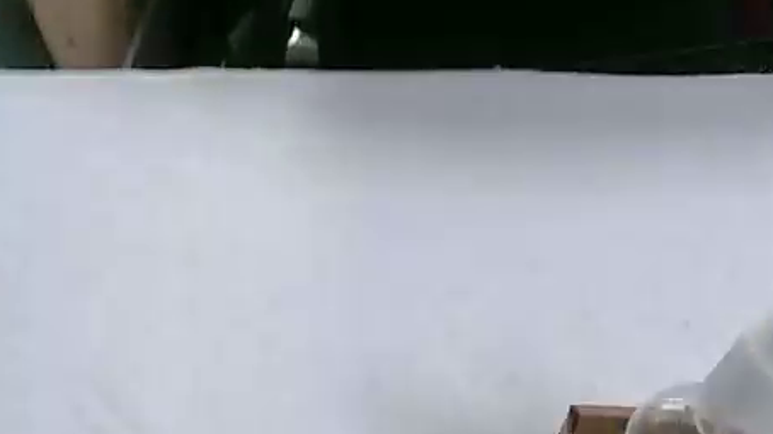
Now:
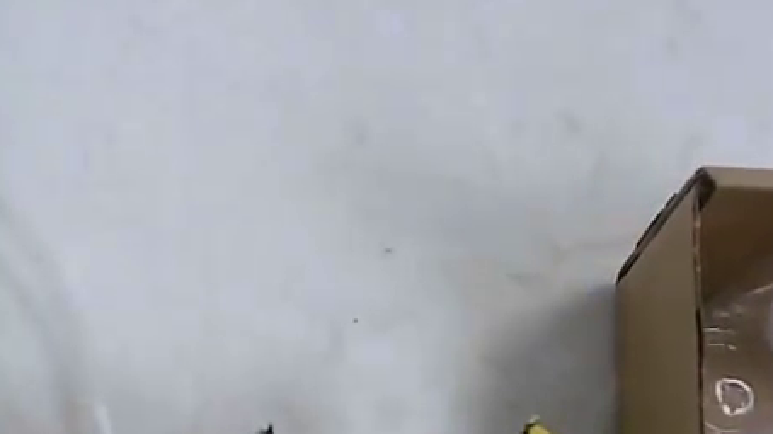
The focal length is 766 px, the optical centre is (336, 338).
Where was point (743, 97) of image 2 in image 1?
[625, 356]
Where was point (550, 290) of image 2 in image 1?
out of view
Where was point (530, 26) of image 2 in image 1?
[481, 311]
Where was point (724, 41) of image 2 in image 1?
[611, 319]
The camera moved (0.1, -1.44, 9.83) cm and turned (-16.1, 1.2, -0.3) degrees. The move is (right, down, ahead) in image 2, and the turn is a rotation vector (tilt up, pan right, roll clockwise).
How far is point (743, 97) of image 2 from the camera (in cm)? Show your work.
Same point in image 1: (625, 356)
Lens distortion: small
With the camera's turn undone = (625, 356) rotated by (16.1, -1.2, 0.3) degrees = (616, 139)
Shift in x = 616 - 743 = -127 px
Pixels from centre = 616 - 336 = 280 px
Depth = (focal length * move right - pixels from centre * move ahead) / shift = (766 * 0.1 - 280 * 9.83) / (-127) = (76.6 - 2752.4) / (-127) = -2675.8 / (-127) = 21.1 cm
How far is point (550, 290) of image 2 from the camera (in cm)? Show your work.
Same point in image 1: out of view, so can't triangulate
Depth: about 19.4 cm
